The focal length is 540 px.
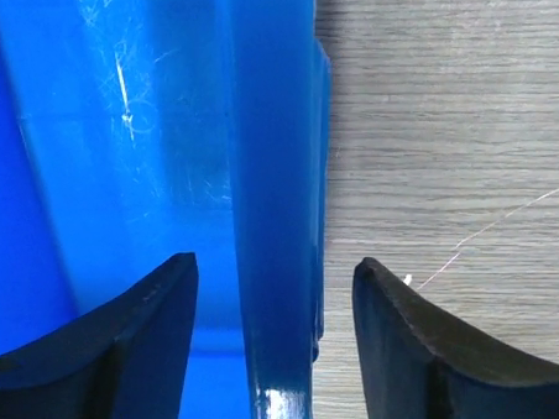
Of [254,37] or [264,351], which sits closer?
[254,37]

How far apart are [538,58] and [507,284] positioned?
8.6cm

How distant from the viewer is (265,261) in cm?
10.6

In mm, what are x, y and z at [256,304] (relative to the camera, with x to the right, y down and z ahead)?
(-5, 20, 112)

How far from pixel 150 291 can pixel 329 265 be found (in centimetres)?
9.6

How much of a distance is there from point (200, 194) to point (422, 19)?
88mm

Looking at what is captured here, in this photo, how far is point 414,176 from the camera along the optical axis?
0.18 metres

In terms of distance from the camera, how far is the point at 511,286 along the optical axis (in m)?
0.20

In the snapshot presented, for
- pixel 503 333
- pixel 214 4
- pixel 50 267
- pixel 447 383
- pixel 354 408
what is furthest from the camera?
pixel 354 408

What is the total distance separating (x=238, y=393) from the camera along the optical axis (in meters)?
0.18

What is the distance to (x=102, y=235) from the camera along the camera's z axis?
0.19 meters

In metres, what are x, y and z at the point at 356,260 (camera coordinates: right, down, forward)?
(0.028, 0.019, 0.196)

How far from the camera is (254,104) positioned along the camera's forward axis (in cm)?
9.0

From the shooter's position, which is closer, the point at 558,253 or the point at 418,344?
the point at 418,344

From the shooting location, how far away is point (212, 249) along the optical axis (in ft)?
0.63

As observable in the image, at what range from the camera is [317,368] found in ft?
0.75

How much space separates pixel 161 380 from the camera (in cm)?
10.8

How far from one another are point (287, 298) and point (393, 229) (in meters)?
0.09

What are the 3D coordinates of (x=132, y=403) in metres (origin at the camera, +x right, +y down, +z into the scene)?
(-0.024, 0.032, 0.088)

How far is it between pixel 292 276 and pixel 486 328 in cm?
13.5

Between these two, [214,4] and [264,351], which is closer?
[264,351]

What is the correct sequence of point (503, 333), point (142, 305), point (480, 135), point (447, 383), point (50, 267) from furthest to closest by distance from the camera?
point (503, 333), point (50, 267), point (480, 135), point (142, 305), point (447, 383)

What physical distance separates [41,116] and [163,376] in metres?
0.10
